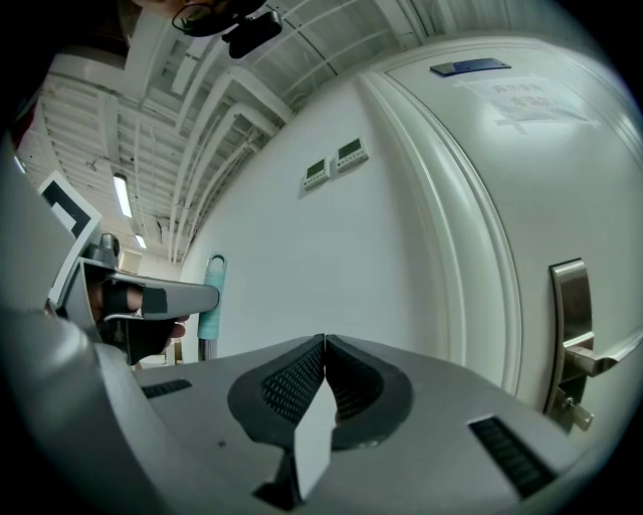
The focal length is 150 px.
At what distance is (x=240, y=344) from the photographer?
1.462 feet

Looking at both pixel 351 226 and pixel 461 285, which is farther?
pixel 351 226

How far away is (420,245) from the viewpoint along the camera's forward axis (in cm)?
21.0

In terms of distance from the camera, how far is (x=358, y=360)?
6.9 cm

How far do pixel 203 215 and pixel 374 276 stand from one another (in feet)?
8.338

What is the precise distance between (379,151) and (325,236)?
24.5 centimetres

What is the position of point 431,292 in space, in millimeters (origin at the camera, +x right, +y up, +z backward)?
(153, -49, -185)

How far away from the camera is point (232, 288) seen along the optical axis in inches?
22.92

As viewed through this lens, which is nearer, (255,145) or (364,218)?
(364,218)

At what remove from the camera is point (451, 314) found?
0.151 meters

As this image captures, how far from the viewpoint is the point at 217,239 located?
3.213 feet

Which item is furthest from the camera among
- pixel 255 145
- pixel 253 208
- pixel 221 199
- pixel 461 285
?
pixel 221 199

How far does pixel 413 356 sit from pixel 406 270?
0.572ft

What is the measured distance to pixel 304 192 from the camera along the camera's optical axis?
1.421ft

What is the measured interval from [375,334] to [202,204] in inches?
89.19

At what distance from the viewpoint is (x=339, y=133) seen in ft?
1.394

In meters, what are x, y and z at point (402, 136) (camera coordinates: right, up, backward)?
(0.165, 0.253, -0.245)

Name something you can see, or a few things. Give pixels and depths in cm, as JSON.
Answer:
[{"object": "handle", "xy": [210, 327], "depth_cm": 13.2}]
